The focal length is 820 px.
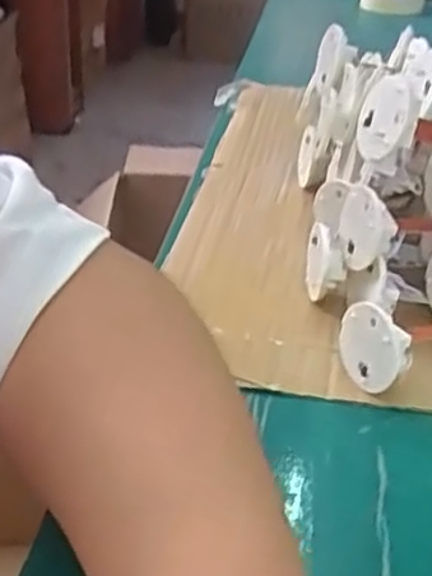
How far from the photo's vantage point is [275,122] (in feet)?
2.175

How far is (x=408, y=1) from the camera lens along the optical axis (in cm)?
116.9

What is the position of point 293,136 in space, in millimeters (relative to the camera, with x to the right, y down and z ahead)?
(55, -106, 605)

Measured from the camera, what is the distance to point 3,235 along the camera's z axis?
0.280 meters

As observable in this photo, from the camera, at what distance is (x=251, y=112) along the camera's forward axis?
2.338 ft

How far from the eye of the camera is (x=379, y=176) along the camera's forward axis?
0.422 meters

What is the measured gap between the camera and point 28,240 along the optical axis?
282 millimetres

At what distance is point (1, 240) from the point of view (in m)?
0.280

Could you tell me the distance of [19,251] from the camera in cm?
28.1

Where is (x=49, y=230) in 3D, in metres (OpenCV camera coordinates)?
(-0.058, -0.020, 0.290)

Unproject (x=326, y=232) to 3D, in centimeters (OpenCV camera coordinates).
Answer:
(5.5, -2.7, 41.5)

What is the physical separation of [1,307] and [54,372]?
5.0 cm

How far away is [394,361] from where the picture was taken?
1.141ft

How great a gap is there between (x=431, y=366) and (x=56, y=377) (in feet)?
0.646
